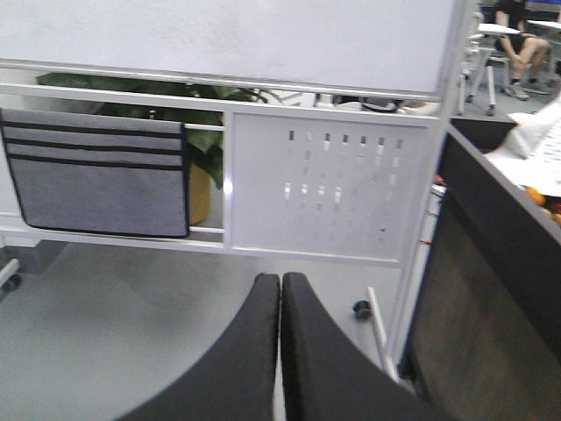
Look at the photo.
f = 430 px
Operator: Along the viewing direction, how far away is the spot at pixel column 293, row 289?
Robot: Roughly 104 mm
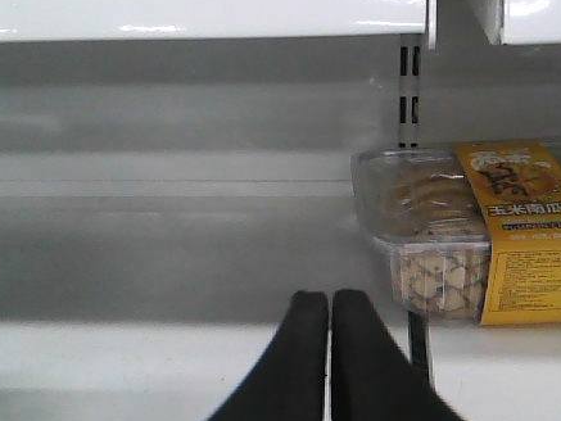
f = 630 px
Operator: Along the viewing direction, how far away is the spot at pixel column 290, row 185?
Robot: Roughly 649 mm
